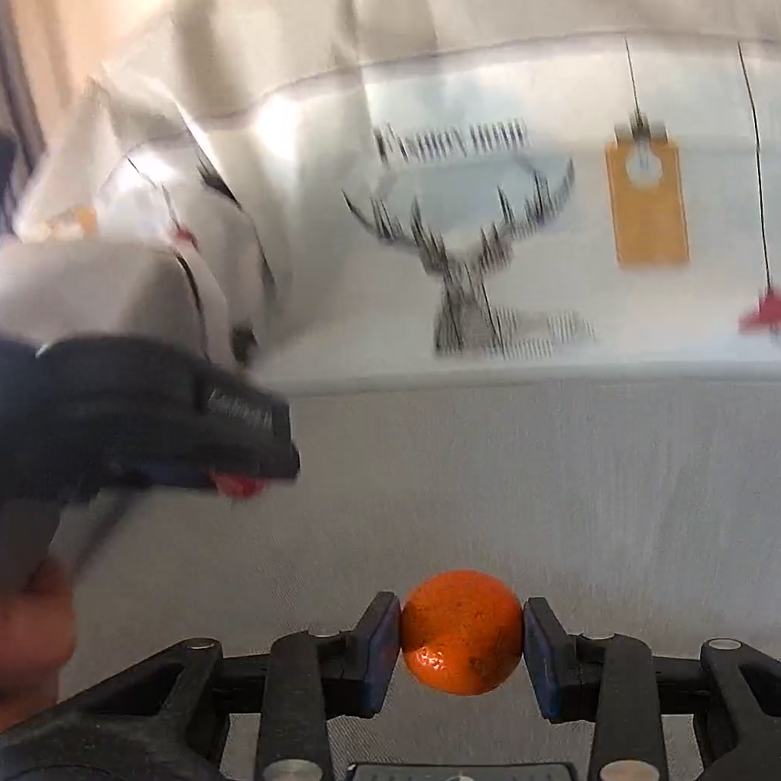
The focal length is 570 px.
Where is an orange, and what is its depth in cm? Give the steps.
Pixel: (461, 622)
Edge pixels: (461, 571), (461, 695)
Span in the image = 695 − 571 = 124 px
Actual span ≈ 2.9 cm
Depth = focal length × actual span ÷ span in the image = 570 × 2.9 ÷ 124 = 13.3 cm
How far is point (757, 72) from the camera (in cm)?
33.1
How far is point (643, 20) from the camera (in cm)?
33.3
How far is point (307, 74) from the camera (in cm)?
38.9
